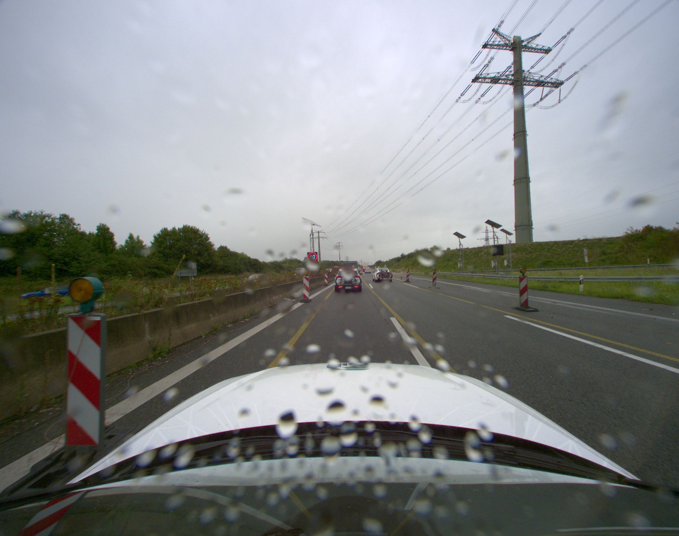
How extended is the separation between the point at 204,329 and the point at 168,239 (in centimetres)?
5677

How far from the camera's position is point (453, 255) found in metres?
69.6

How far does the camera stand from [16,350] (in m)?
2.82

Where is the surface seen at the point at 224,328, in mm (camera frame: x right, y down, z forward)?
(-3099, 1564, 6546)

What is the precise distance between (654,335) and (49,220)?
63.0 meters

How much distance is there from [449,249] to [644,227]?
4150 centimetres

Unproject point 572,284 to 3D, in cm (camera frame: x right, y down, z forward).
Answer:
(1482, 114, 1649)

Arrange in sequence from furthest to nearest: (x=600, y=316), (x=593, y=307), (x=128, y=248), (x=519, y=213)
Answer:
1. (x=519, y=213)
2. (x=128, y=248)
3. (x=593, y=307)
4. (x=600, y=316)

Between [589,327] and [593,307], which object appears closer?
[589,327]

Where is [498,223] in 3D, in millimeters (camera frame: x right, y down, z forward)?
(16173, -4445, 26635)

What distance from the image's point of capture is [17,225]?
36886mm

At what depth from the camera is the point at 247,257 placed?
235 feet

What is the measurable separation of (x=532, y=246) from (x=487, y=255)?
8.77m

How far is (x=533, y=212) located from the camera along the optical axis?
64101mm

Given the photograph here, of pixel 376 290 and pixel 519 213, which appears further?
pixel 519 213

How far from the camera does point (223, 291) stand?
9384 millimetres

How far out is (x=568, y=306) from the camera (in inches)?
369

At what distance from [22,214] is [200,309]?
53.6 metres

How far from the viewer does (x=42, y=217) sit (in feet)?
130

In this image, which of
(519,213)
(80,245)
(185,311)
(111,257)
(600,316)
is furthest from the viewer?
(519,213)

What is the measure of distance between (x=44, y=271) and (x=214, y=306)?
161 ft

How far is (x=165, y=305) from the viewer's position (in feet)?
19.8

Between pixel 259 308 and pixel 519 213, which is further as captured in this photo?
pixel 519 213
